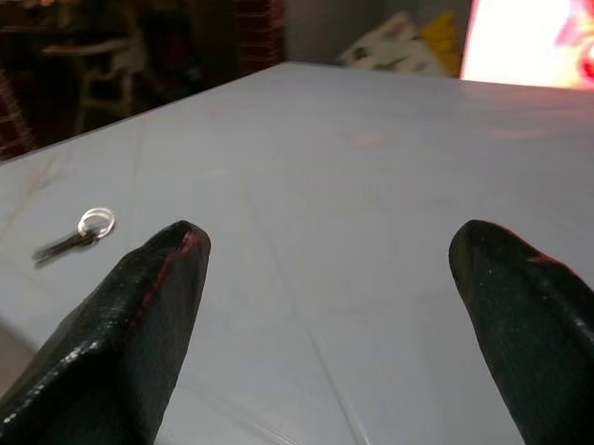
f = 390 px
Query: How far is it from the keys seen at (77, 232) over to the spot at (97, 238)?
Result: 24mm
Query: depth from camera for the keys seen at (77, 232)
Result: 320mm
Query: please estimate depth for the spot at (208, 211)
Result: 344mm
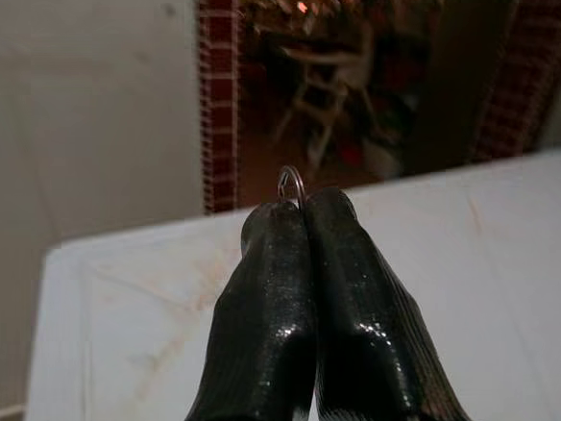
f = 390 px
Query: How far is it from the spot at (417, 313) over to the spot at (289, 254)?
Result: 23mm
Query: depth from camera for the spot at (44, 334)
Result: 255mm
Query: please estimate depth for the spot at (526, 390)
Result: 235mm
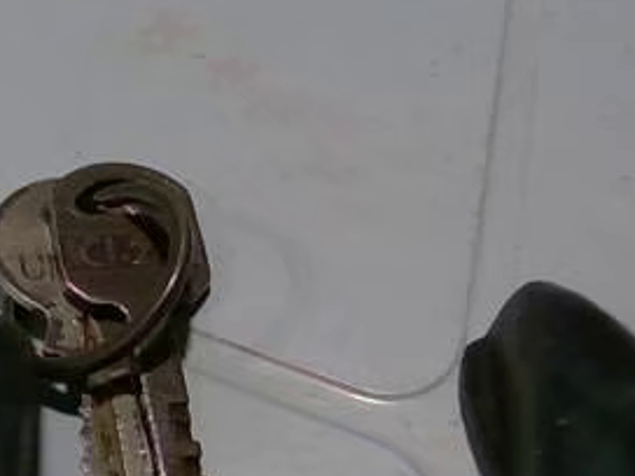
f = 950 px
Query: How far is it from the spot at (482, 353) over to the keys seen at (101, 320)?
Result: 43mm
Query: depth from camera for the spot at (482, 353)
Result: 108mm
Query: please estimate depth for the keys seen at (101, 320)
Result: 106mm
